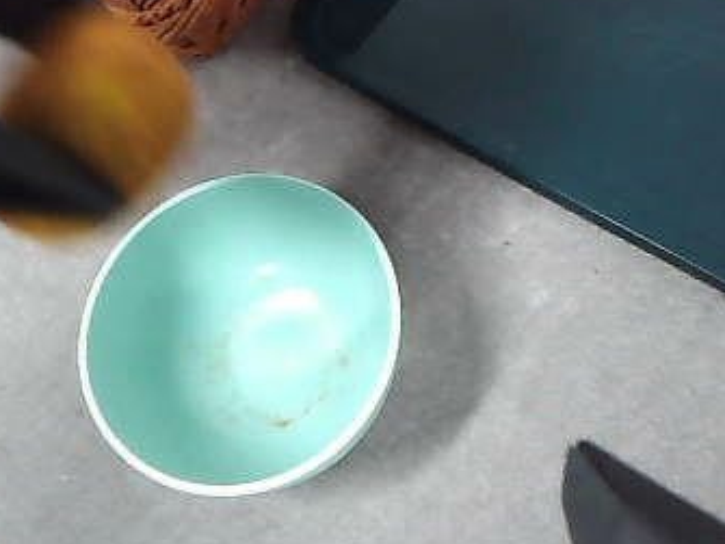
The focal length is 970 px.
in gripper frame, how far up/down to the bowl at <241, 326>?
10.8 centimeters down
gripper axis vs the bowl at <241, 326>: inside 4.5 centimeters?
no
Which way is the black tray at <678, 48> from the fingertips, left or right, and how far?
16.6 centimeters right
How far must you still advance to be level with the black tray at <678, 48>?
about 29.3 centimeters
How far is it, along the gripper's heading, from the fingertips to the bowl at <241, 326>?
about 26.2 centimeters
